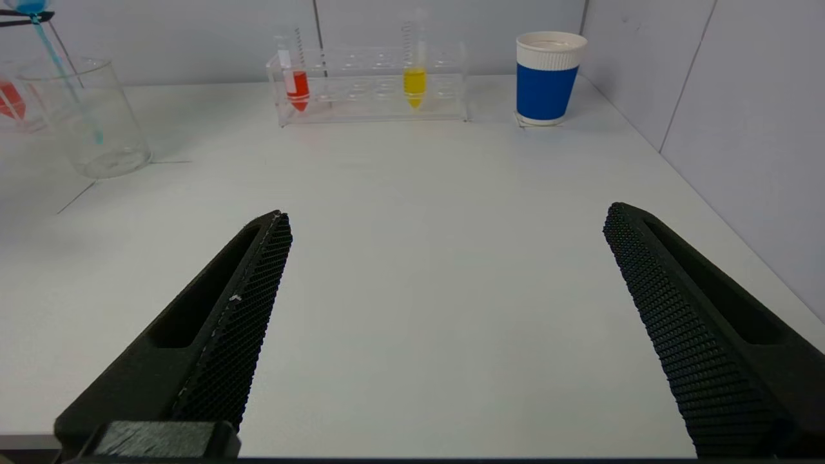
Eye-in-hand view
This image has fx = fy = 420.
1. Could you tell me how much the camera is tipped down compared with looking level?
About 38 degrees.
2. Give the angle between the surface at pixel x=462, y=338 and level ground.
About 0 degrees.
